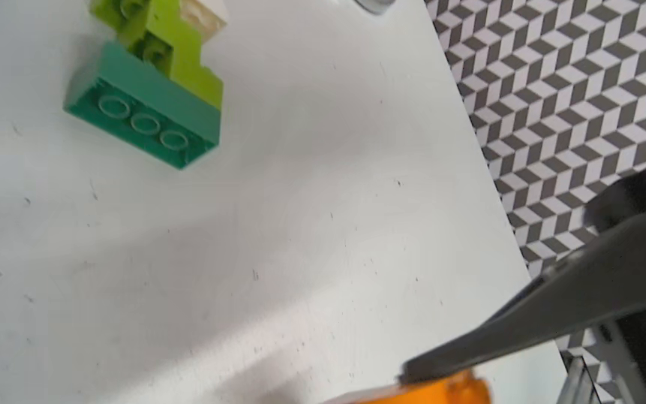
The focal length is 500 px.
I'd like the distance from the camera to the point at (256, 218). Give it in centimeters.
29.9

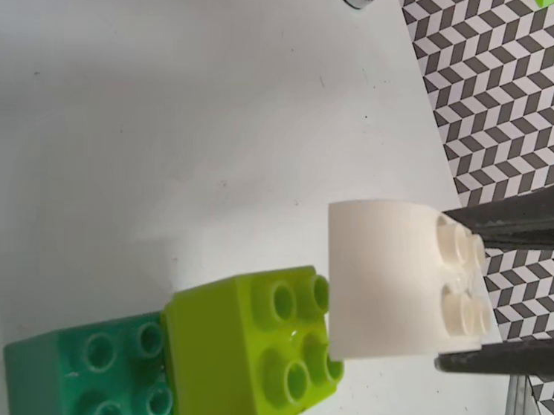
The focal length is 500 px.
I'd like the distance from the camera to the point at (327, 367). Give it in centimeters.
14.3

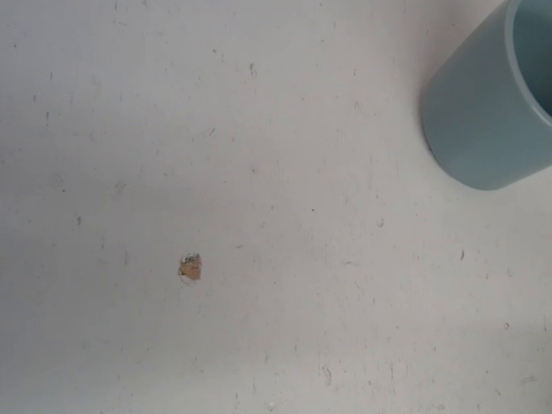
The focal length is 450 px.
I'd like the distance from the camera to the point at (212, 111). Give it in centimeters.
22.8

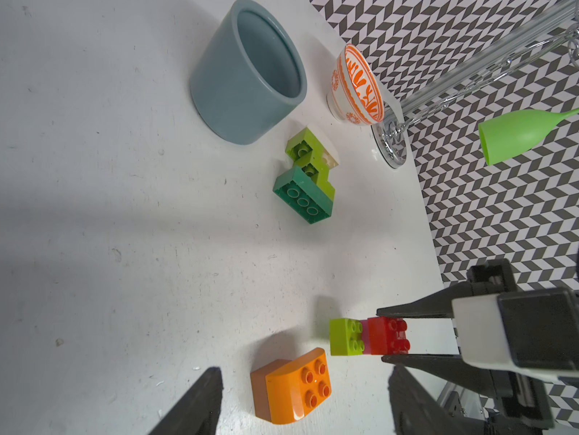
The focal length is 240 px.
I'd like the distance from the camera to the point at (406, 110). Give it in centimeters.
78.2

